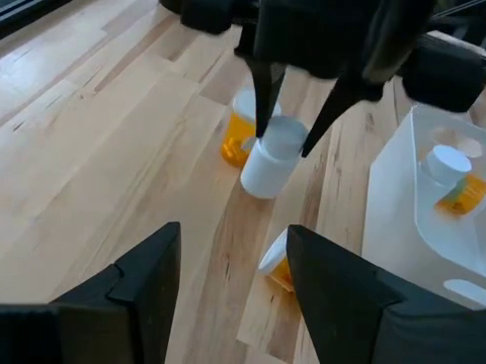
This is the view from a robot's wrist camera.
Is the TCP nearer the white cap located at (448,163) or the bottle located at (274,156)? The bottle
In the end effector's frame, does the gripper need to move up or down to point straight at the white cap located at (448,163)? Down
